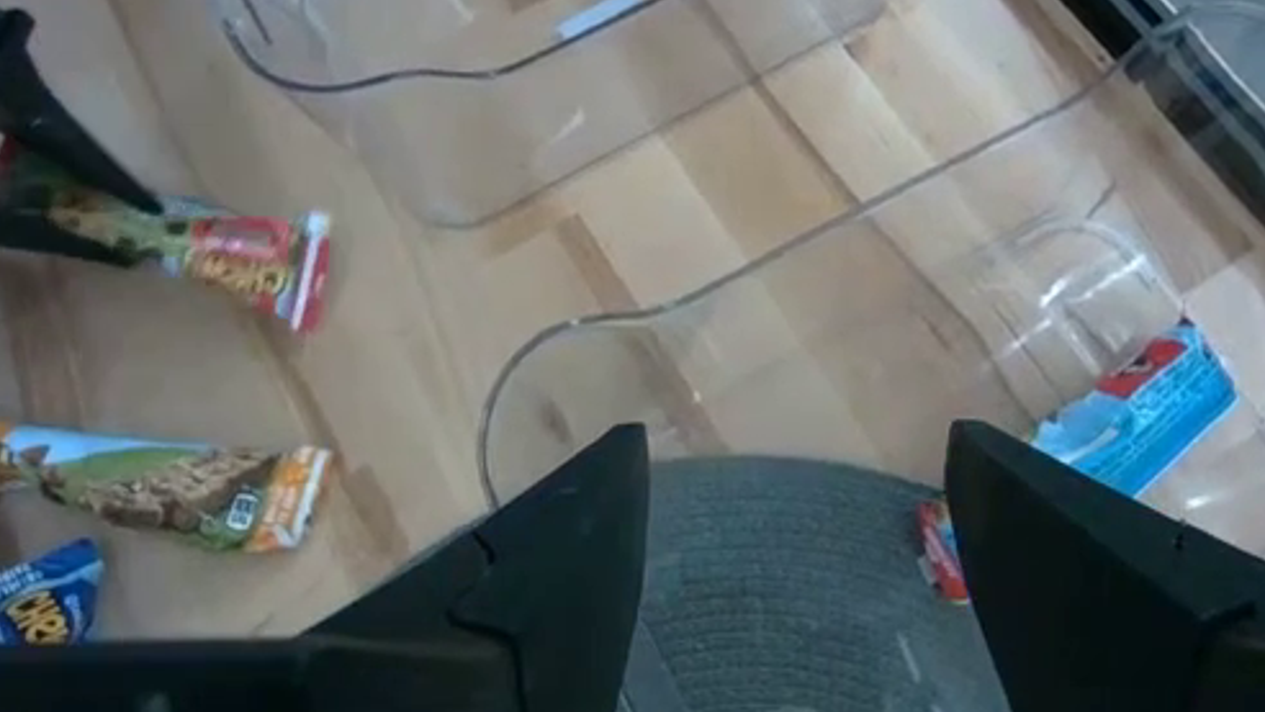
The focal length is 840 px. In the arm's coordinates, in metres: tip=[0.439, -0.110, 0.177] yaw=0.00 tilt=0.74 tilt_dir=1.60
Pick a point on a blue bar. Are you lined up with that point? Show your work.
Blue bar: at (1153, 404)
Spot straight below the gripper: (782, 583)
Gap right in the picture ≈ 0.123 m
Gap up in the picture ≈ 0.055 m
Picture right, in the arm's axes = (cos(yaw), sin(yaw)) = (cos(0.00), sin(0.00)) = (1.000, 0.000)
Picture up, in the arm's axes = (-sin(yaw), cos(yaw)) = (0.000, 1.000)
Move = gap right × picture right + gap up × picture up = 0.123 × (1.000, 0.000) + 0.055 × (0.000, 1.000) = (0.123, 0.055) m
New position = tip + move = (0.439, -0.110) + (0.123, 0.055) = (0.562, -0.055) m
Distance to move = √(0.123² + 0.055²) = 0.135 m
Lined up (within 0.02 m)? 0.135 ≥ 0.02, so no
